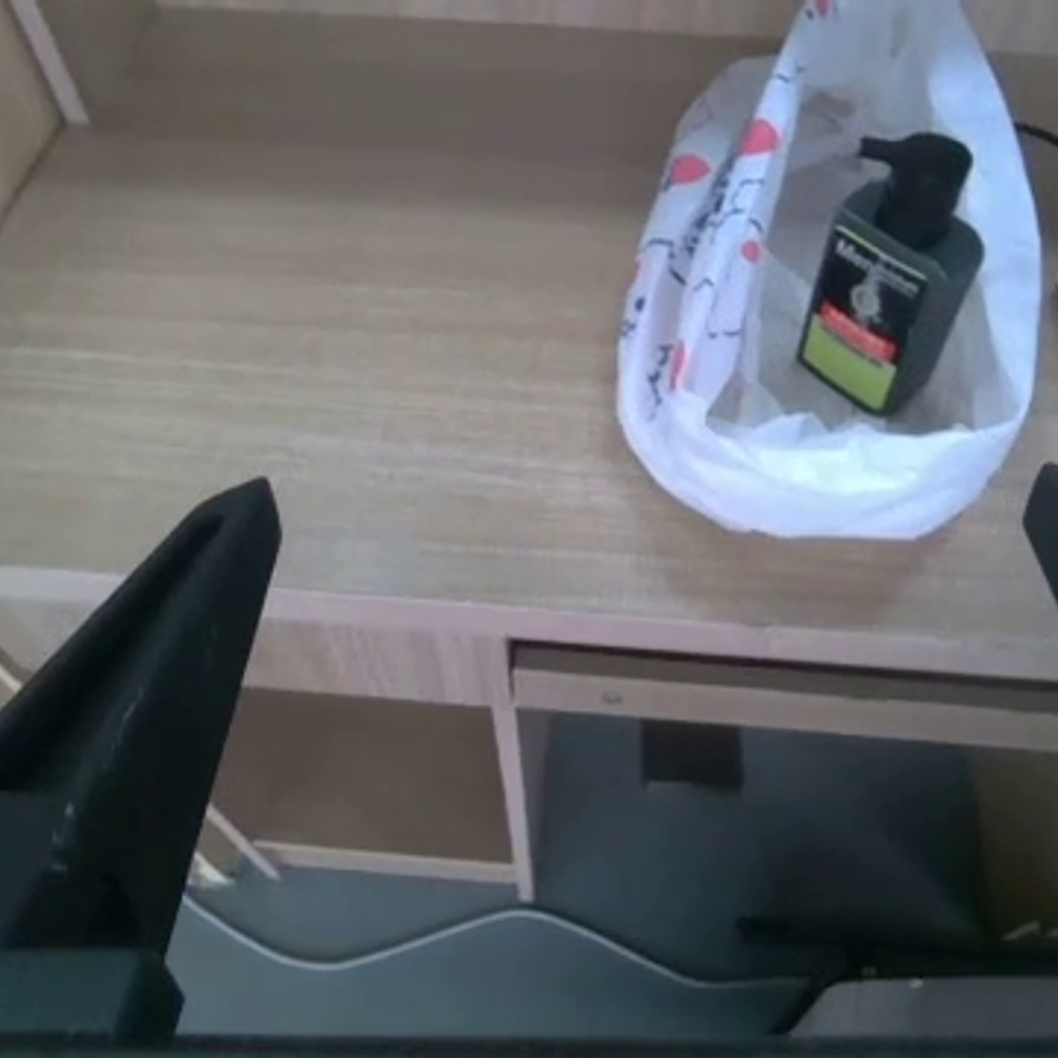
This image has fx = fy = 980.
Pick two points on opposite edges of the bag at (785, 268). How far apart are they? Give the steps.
Actual span ≈ 17.3 cm
Opposite edges: (639, 268), (1038, 268)
Apparent span = 1038 - 639 = 399 px
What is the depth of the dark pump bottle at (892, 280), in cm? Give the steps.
Actual span ≈ 12.6 cm
Opposite edges: (850, 398), (945, 135)
Apparent span = sqrt((945 - 850)^2 + (398 - 135)^2) = 280 px
Distance from the camera = focal length * actual span / apparent span = 980 * 12.6 / 280 = 44.1 cm
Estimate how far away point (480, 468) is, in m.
0.45
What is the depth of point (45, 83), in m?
0.57
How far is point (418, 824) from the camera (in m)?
0.93
